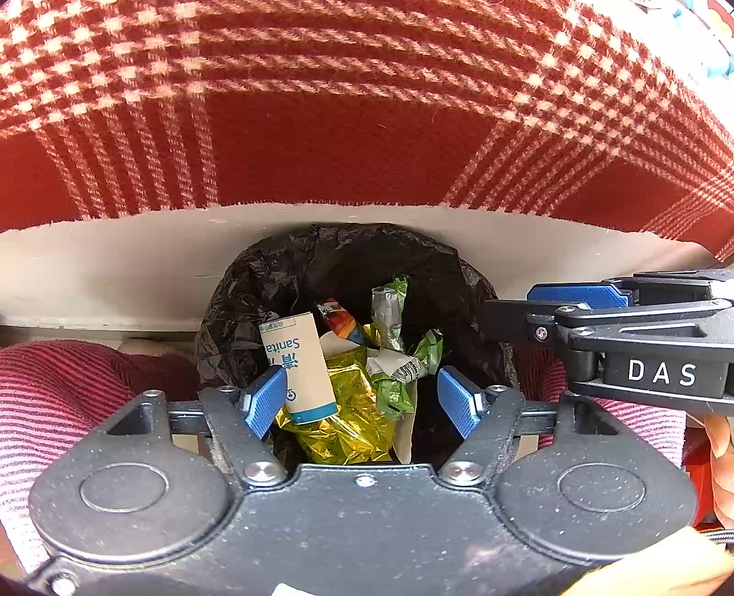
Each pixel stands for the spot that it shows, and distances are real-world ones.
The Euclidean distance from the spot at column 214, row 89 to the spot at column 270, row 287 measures 7.5 inches.
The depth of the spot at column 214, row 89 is 3.9 inches.
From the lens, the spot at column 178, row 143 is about 4.7 inches away.
